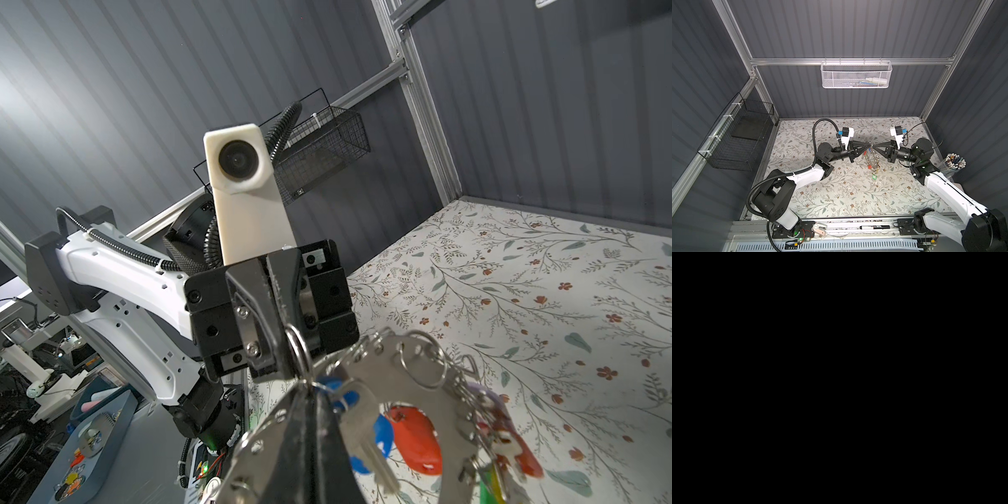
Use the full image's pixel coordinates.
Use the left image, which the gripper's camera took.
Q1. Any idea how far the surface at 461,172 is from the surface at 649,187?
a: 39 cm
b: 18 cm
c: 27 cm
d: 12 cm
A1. a

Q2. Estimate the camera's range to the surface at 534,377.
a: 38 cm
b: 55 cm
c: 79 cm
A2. a

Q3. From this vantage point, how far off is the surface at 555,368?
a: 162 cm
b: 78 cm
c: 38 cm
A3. c

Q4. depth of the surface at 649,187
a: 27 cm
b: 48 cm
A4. b

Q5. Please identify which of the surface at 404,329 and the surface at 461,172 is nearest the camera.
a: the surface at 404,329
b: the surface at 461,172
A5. a

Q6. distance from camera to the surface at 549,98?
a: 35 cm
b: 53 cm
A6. b

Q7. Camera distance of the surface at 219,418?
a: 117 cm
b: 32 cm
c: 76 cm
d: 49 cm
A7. d

